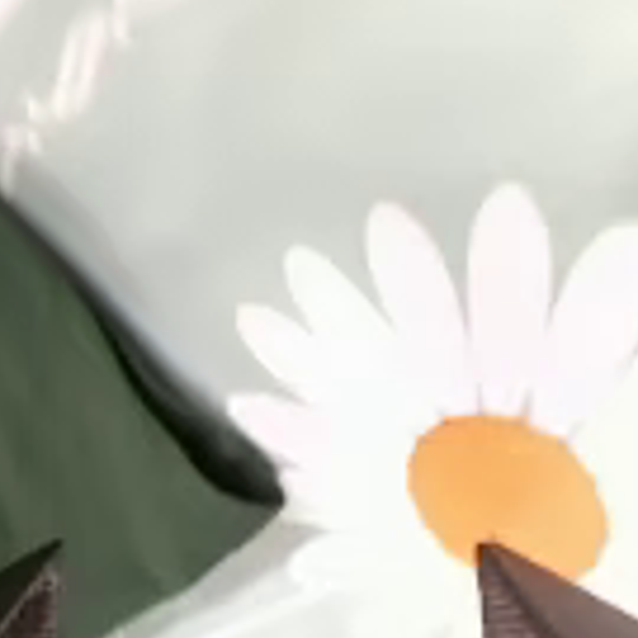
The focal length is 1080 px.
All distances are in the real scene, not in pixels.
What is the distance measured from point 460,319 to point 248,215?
49 millimetres

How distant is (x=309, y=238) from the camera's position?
21.6 centimetres

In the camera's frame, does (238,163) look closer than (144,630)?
Yes

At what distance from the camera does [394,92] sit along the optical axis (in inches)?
7.61

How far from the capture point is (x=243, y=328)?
23.5cm

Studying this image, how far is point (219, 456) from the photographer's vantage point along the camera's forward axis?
10.15 inches

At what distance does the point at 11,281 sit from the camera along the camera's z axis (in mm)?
265

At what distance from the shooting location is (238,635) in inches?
11.30

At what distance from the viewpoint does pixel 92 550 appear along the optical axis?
0.300 metres

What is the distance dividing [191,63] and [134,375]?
0.082 m

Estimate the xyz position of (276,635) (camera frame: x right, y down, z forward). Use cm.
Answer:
(-1.1, 8.3, 27.9)

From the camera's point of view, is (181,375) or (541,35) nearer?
(541,35)

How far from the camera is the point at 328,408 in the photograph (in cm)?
23.4

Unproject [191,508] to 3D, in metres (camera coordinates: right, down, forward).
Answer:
(-0.032, 0.048, 0.270)

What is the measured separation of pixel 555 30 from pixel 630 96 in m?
0.016

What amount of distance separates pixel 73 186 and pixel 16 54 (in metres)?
0.030

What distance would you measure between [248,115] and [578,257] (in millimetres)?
68

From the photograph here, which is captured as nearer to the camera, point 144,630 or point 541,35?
point 541,35

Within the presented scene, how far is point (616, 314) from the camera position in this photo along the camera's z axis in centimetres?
19.0

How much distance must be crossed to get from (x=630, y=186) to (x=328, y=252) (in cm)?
6.1

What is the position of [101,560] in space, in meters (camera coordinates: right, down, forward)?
(-0.061, 0.068, 0.300)
